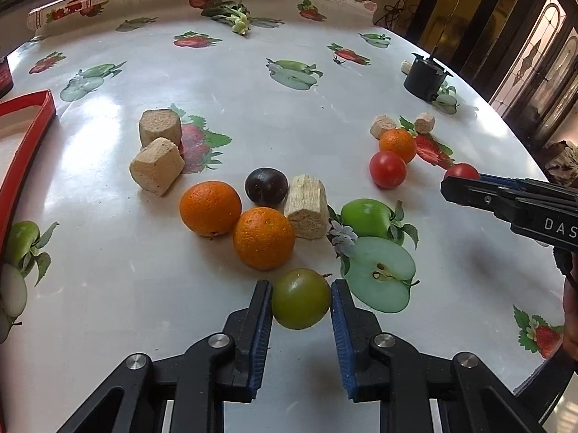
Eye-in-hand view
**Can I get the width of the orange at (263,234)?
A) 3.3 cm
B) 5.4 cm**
A

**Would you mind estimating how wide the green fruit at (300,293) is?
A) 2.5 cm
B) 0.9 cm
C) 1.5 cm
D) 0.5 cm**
A

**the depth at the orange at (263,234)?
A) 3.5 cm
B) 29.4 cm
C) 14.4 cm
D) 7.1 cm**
C

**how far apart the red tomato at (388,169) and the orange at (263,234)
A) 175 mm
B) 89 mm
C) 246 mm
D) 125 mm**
D

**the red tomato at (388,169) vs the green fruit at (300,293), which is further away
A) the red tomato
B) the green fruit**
A

